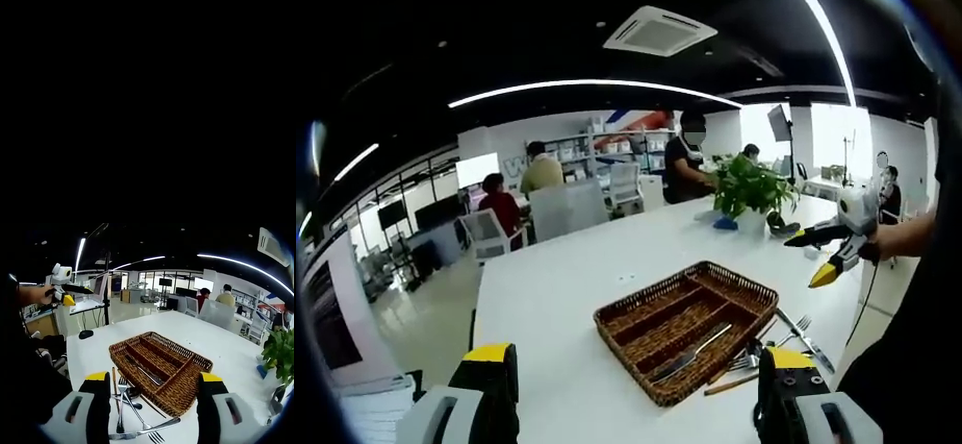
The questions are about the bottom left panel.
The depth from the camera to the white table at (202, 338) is 61 cm.
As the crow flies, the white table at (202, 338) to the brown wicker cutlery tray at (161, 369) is 45 cm.
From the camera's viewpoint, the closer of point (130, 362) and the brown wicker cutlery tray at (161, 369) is the brown wicker cutlery tray at (161, 369).
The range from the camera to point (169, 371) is 34 cm.
